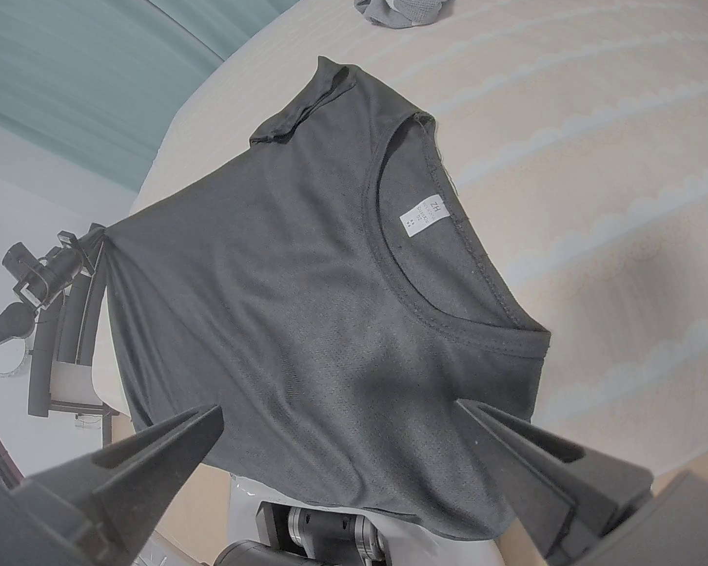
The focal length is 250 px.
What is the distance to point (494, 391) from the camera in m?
0.117

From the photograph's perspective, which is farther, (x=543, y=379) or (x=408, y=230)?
(x=408, y=230)

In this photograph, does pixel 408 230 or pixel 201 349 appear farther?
pixel 201 349

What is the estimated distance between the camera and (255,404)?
0.615 ft

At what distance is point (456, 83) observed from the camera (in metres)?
0.181

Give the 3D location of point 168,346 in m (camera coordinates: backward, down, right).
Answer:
(-0.278, 0.086, -0.245)

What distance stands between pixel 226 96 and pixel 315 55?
35.8 centimetres

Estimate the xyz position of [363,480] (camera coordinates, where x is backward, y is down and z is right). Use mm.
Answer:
(-138, 127, 8)

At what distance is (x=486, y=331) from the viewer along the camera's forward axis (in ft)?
0.423

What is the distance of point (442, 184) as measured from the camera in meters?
0.166

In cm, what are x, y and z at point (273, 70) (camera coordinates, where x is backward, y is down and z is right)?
(-40.7, -44.1, -15.6)

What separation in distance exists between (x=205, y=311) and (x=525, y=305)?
29.3 cm

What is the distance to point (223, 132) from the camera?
1.364ft

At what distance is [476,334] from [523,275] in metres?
0.043

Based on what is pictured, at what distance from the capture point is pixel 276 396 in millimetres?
178

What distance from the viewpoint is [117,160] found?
4.789 feet

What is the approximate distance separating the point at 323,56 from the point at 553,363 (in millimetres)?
398

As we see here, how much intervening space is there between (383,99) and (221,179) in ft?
0.864

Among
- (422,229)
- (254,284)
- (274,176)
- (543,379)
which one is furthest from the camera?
(274,176)

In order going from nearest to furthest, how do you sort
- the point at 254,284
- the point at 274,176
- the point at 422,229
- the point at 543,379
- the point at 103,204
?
the point at 543,379
the point at 422,229
the point at 254,284
the point at 274,176
the point at 103,204

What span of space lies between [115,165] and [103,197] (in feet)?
1.056

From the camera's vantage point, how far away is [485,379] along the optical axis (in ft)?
0.397

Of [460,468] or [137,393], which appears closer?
[460,468]
